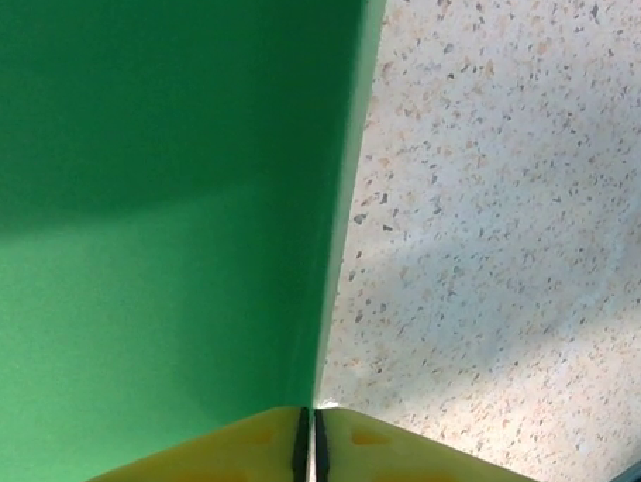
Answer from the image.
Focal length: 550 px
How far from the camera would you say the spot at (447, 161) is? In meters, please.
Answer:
0.173 meters.
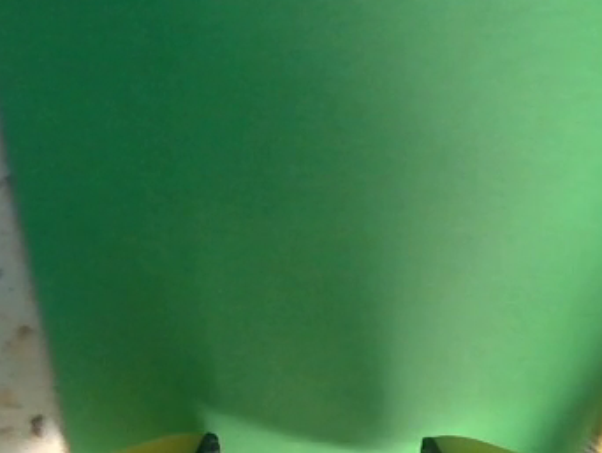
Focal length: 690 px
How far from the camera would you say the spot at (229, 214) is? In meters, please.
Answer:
0.098 meters.
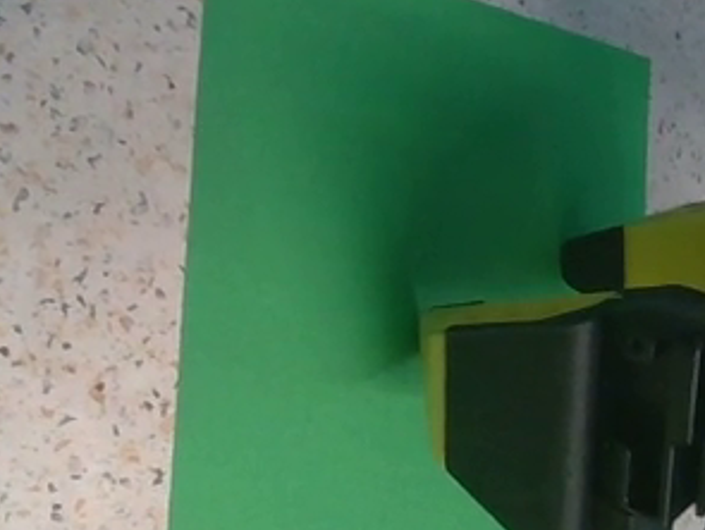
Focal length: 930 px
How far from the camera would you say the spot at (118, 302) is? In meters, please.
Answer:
0.192 meters.
